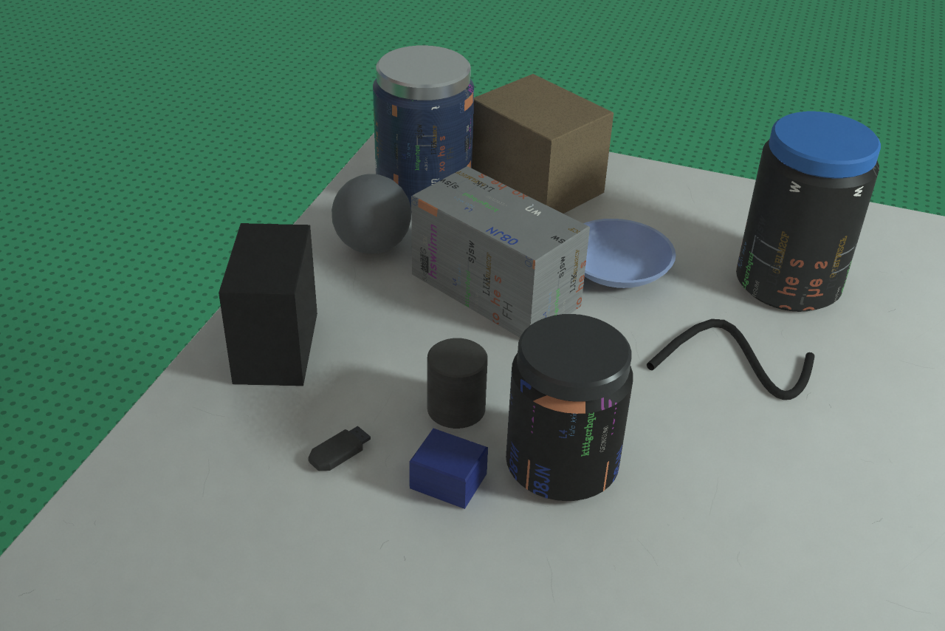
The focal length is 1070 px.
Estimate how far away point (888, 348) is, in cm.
83.2
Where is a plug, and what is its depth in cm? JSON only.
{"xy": [338, 449], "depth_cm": 71.9}
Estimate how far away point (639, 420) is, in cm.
76.2
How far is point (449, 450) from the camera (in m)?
0.69
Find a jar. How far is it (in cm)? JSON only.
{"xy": [808, 210], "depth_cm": 80.1}
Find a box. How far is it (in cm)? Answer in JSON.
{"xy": [269, 304], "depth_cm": 73.3}
